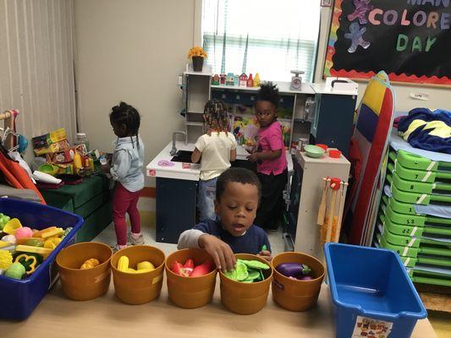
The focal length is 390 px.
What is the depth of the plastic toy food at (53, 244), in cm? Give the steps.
Opposite edges: (44, 243), (59, 243)
Real size: about 4.4 cm
Size in the image = 59 - 44 = 15 px
Depth = focal length * real size / size in the image = 390 * 4.4 / 15 = 114.4 cm
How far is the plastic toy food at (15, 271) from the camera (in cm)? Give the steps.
Opposite edges: (4, 272), (25, 272)
Real size: about 5.1 cm
Size in the image = 25 - 4 = 21 px
Depth = focal length * real size / size in the image = 390 * 5.1 / 21 = 94.7 cm
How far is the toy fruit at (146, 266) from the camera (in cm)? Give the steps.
Opposite edges: (136, 267), (154, 266)
Real size: about 5.0 cm
Size in the image = sqrt((154 - 136)^2 + (267 - 266)^2) = 18 px
Depth = focal length * real size / size in the image = 390 * 5.0 / 18 = 108.3 cm
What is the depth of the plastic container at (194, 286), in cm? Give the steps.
Opposite edges: (190, 248), (190, 309)
Real size: about 15.7 cm
Size in the image = 309 - 248 = 61 px
Depth = focal length * real size / size in the image = 390 * 15.7 / 61 = 100.4 cm
